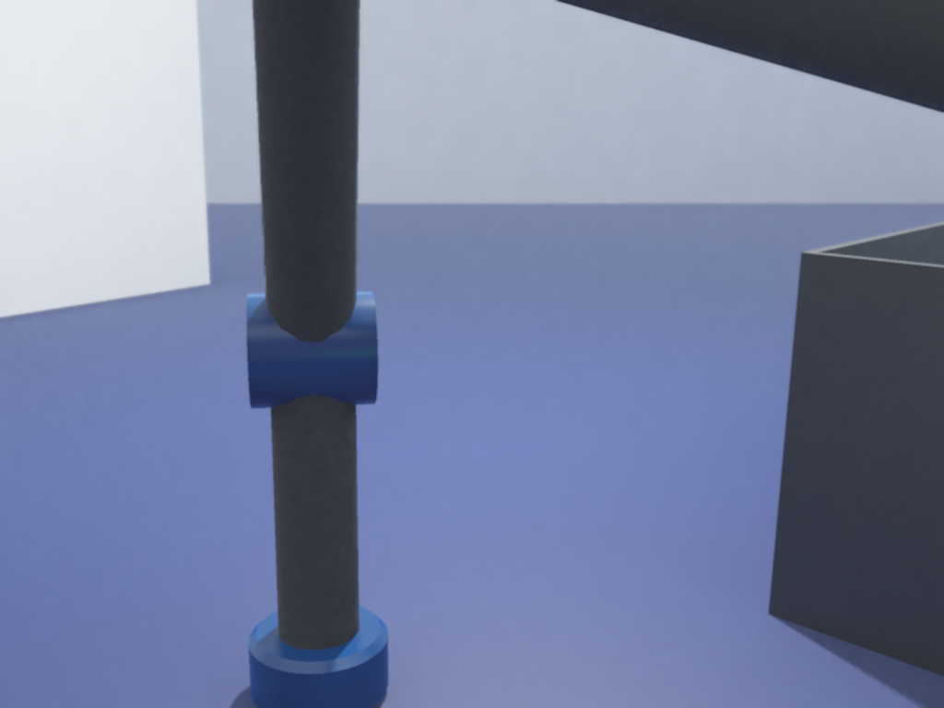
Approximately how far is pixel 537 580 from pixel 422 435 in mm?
307

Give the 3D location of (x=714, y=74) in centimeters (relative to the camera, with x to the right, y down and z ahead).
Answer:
(81.6, -94.0, 336.5)

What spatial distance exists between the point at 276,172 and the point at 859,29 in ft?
0.856

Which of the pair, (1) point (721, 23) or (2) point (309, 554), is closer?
(1) point (721, 23)

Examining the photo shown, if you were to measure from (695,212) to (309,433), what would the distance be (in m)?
2.811

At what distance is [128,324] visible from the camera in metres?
1.389

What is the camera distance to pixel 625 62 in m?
3.309

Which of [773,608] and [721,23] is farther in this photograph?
[773,608]

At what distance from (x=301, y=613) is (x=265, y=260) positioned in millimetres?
174

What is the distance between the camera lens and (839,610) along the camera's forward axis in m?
0.575

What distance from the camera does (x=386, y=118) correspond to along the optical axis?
3.232 m

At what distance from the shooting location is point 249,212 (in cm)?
293.2

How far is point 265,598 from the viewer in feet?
2.024

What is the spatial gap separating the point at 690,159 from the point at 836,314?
9.826 ft

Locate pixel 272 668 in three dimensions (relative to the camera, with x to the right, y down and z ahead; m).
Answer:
(-0.096, 0.152, 0.483)

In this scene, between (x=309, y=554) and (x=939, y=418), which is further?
(x=939, y=418)

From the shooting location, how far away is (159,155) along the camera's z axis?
159.0 centimetres

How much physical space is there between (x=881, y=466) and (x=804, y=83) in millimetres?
3174

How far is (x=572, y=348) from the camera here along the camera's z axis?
129.0cm

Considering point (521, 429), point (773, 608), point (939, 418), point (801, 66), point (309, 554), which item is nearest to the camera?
point (801, 66)

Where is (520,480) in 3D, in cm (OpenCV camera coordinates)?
(4.0, 10.4, 82.1)

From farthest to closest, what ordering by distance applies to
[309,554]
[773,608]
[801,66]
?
[773,608] > [309,554] > [801,66]

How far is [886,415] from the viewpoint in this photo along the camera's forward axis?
1.767ft
